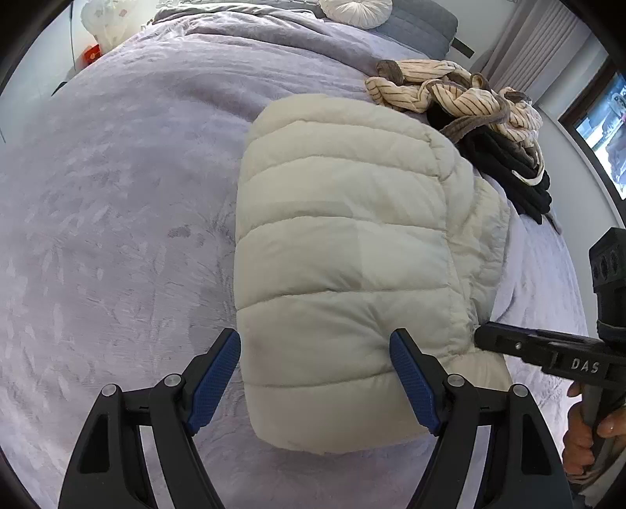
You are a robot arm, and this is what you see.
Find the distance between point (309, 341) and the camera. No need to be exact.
114 mm
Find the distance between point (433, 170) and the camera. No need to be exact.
164 mm
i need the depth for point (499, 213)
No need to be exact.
170 mm
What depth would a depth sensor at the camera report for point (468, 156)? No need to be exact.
412 mm
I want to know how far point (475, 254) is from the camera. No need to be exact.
161 mm
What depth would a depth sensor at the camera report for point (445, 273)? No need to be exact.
145 mm
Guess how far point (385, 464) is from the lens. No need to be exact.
163 mm
